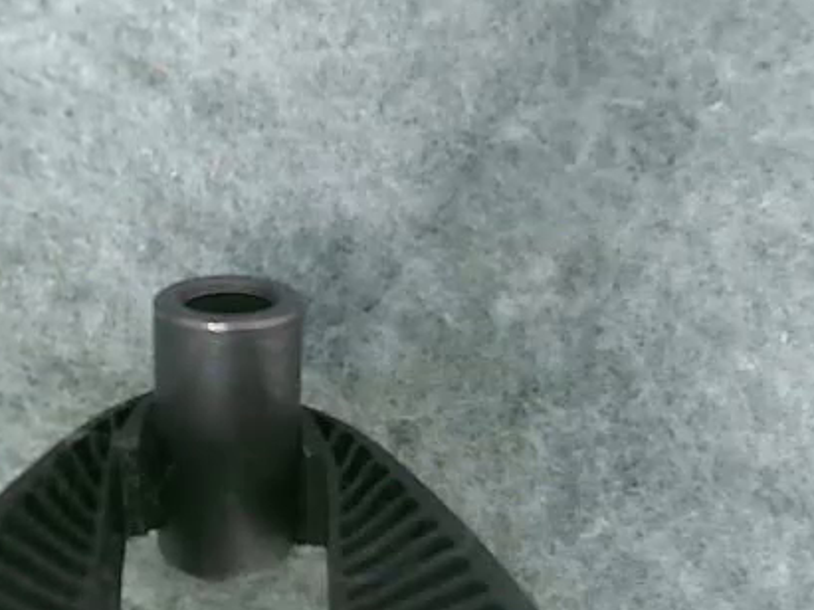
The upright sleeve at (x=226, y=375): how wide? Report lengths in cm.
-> 1.9 cm
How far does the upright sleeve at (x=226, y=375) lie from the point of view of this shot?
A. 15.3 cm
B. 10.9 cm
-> B.
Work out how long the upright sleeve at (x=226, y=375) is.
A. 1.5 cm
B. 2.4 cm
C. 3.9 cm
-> C.
